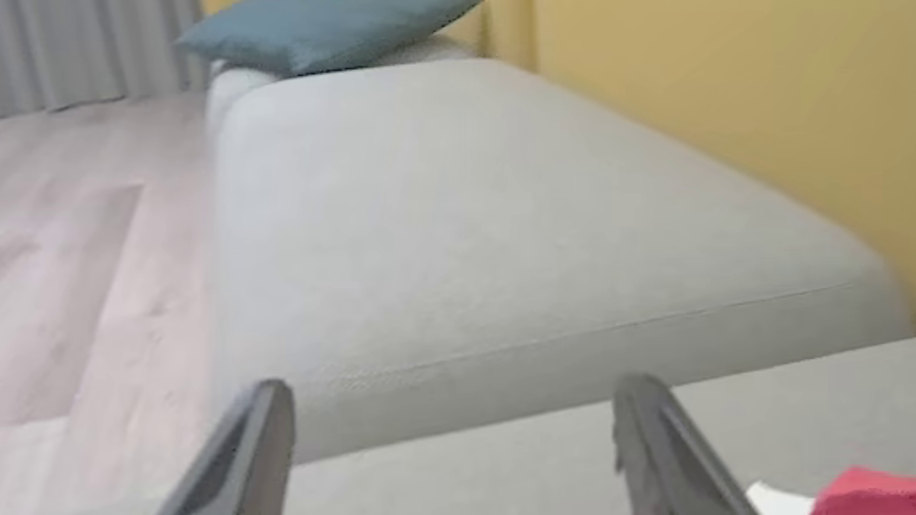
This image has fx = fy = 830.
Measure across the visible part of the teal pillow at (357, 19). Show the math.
Actual size ≈ 65.0 cm
Edge pixels: (176, 44), (482, 2)
Size in pixels = √((482 - 176)² + (44 - 2)²) = 309 px
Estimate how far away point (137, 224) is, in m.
1.950
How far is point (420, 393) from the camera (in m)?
0.574
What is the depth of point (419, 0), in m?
1.660
